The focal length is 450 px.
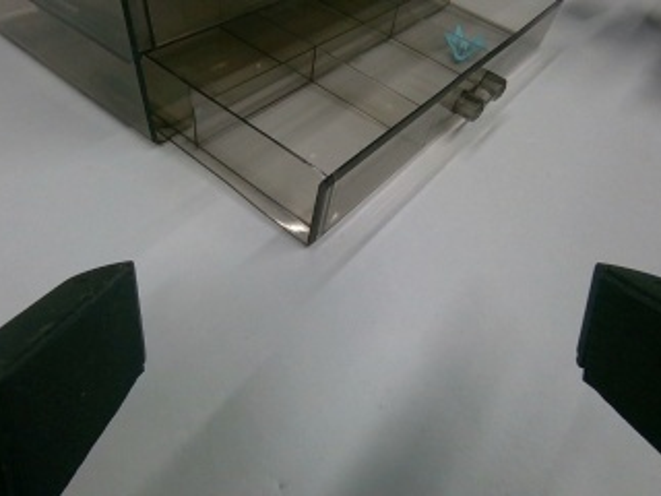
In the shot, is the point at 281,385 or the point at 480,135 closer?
the point at 281,385

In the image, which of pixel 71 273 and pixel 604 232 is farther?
pixel 604 232

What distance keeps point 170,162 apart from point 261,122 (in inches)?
1.81

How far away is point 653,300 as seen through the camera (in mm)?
71

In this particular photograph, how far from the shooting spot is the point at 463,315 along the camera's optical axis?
0.153 m

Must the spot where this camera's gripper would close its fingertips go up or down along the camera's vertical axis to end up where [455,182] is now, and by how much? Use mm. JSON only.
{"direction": "up", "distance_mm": 36}

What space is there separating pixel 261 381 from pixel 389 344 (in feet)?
0.137

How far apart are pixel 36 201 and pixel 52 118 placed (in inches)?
1.91

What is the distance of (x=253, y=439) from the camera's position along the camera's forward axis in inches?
4.73

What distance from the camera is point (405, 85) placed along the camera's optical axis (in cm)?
23.6

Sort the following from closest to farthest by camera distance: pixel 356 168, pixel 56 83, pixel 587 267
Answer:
pixel 356 168 → pixel 587 267 → pixel 56 83

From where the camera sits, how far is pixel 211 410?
123 millimetres

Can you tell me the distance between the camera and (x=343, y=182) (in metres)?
0.149

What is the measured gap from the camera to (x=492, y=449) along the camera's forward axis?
127 millimetres

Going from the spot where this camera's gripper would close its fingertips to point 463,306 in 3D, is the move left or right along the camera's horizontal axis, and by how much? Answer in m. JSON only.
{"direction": "right", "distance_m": 0.039}

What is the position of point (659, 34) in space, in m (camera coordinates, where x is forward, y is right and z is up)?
(0.322, 0.234, 0.152)

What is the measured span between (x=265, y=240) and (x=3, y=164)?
10.6 cm

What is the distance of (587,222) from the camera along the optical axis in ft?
0.624

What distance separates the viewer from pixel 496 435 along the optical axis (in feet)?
0.425

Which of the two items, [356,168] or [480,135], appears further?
[480,135]

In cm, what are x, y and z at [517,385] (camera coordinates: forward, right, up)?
(14.0, 5.8, -4.3)

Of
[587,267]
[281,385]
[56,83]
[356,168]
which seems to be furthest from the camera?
[56,83]

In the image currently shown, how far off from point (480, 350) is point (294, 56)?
0.579 feet

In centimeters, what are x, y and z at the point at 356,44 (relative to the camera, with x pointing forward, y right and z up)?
(25.6, 1.5, 11.6)

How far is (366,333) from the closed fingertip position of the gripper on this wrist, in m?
0.037

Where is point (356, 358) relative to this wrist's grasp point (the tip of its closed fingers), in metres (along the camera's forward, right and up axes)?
(0.025, 0.001, -0.027)

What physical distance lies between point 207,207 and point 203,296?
0.127ft
